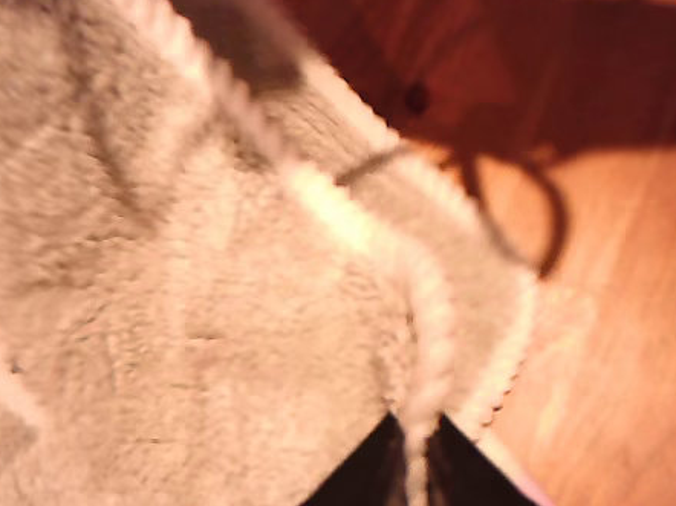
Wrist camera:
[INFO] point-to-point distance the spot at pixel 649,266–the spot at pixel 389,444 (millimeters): 148
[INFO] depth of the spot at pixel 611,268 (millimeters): 225
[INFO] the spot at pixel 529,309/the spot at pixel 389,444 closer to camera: spot at pixel 389,444
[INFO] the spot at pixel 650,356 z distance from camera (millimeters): 213
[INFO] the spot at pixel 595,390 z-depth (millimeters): 212
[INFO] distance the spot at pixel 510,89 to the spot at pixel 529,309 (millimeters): 85
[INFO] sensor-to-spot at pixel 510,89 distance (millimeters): 254
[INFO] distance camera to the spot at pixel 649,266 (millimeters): 224
